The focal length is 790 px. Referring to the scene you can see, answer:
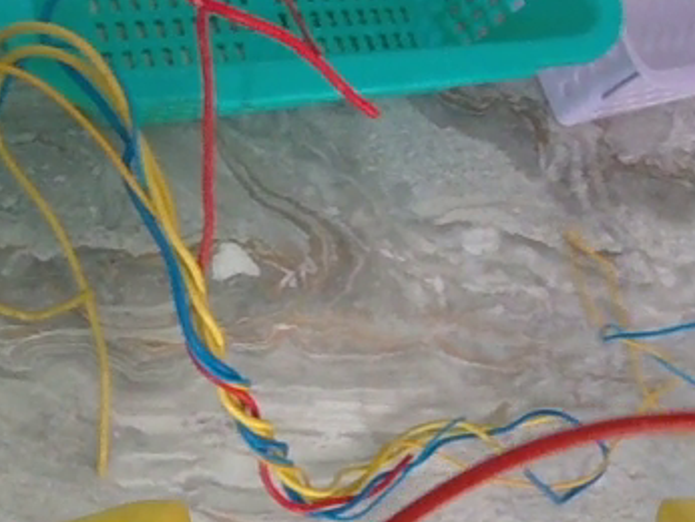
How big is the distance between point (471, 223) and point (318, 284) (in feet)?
0.308

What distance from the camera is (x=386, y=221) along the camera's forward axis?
400mm

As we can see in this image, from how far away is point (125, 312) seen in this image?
1.132 ft

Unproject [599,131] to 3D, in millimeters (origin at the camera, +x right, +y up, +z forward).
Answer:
(153, 79, 467)

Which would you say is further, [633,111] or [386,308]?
[633,111]

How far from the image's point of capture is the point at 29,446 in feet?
1.046

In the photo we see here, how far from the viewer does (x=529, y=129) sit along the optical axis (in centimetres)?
44.9

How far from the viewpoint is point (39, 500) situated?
0.315 m

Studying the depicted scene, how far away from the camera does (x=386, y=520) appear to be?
1.178 feet

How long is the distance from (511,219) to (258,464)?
0.617ft

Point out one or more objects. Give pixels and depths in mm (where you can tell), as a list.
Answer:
- loose red cable (567, 440)
- desk (462, 268): 408 mm

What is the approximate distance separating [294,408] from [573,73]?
237 millimetres

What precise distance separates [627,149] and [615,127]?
16 mm

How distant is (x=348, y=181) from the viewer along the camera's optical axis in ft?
1.310

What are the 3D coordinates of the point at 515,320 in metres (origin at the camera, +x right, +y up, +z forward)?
(0.089, -0.031, 0.410)

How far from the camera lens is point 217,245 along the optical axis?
1.204 ft

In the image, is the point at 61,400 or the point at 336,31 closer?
the point at 61,400

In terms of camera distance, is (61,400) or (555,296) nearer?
(61,400)
